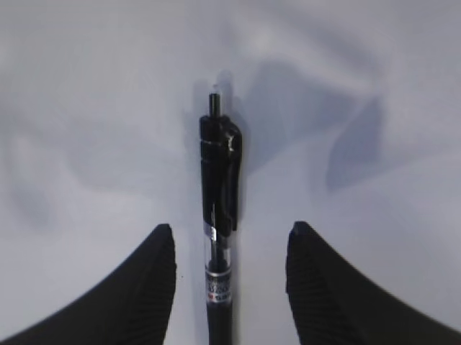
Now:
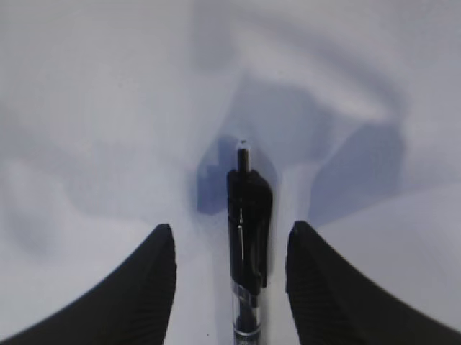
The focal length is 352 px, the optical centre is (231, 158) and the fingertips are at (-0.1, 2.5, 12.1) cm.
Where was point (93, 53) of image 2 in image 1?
out of view
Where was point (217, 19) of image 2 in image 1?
out of view
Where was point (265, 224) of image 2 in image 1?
[235, 167]
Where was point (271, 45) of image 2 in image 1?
out of view
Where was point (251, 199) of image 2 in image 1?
[222, 142]
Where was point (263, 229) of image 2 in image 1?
[233, 172]
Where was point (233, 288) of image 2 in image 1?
[205, 230]
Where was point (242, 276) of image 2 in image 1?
[213, 218]
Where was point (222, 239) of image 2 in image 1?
[196, 185]
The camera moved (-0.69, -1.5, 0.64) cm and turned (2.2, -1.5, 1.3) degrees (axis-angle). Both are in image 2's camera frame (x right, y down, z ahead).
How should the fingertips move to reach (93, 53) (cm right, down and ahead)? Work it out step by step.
Same point in image 1: out of view, so can't triangulate
Depth by eye ≈ 11.9 cm
Right of the camera = (x - centre x) × depth / focal length = (93 - 231) × 11.9 / 352 = -4.7 cm
Down from the camera = (y - centre y) × depth / focal length = (53 - 158) × 11.9 / 352 = -3.5 cm
From the fingertips = (right, down, depth) - fingertips = (-4.7, -3.5, 11.9) - (-0.1, 2.5, 12.1) = (-4.6, -6.0, -0.2) cm
Would closing now pinch that exact spot? no
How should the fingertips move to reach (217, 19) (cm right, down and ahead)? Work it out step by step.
Same point in image 1: out of view, so can't triangulate
Depth by eye ≈ 11.0 cm
Right of the camera = (x - centre x) × depth / focal length = (217 - 231) × 11.0 / 352 = -0.4 cm
Down from the camera = (y - centre y) × depth / focal length = (19 - 158) × 11.0 / 352 = -4.3 cm
From the fingertips = (right, down, depth) - fingertips = (-0.4, -4.3, 11.0) - (-0.1, 2.5, 12.1) = (-0.3, -6.8, -1.1) cm
Would closing now pinch that exact spot? no
